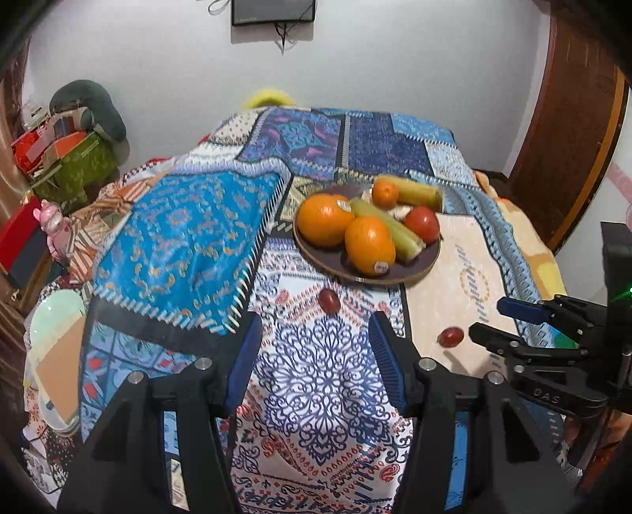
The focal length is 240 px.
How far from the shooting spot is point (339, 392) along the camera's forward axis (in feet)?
0.597

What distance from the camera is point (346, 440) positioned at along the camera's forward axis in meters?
0.149

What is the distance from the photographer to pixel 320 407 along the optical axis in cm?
17.1

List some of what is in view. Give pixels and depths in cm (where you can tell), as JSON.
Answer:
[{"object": "dark round plate", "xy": [399, 273], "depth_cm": 26.4}, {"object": "bedspread", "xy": [185, 233], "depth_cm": 25.7}, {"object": "red tomato", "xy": [422, 225], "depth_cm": 27.5}, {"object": "brown door", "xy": [573, 118]}]

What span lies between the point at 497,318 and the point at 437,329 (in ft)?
0.322

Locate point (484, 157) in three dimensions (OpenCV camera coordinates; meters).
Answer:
(1.450, -0.838, 1.608)

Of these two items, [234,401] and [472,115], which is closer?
[234,401]

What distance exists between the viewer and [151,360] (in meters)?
0.189

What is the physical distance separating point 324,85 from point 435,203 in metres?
1.181

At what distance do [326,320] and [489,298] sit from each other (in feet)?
0.715

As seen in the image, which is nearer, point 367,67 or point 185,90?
point 185,90

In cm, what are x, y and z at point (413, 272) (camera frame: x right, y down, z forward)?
(11.0, 2.0, 26.1)

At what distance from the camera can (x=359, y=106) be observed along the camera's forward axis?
3.983 feet

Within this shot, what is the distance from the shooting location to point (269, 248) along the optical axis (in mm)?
290

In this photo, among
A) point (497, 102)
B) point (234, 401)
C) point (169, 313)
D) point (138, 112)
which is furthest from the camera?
point (497, 102)

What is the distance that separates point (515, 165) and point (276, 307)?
2.417 m

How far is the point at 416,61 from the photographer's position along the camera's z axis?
3.268 ft

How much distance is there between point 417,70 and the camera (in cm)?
104.2
